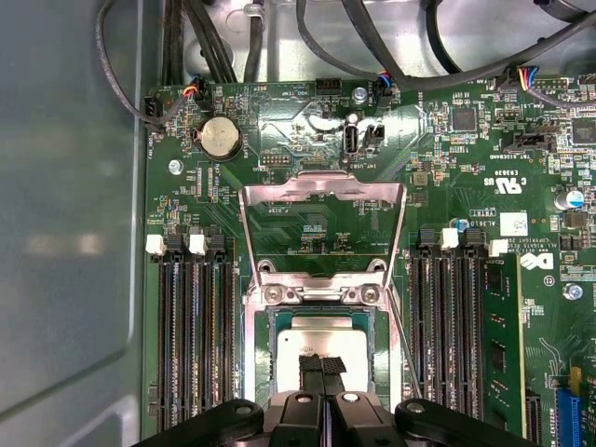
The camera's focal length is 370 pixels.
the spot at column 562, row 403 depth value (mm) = 169
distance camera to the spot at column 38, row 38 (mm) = 122
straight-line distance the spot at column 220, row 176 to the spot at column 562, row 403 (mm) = 196
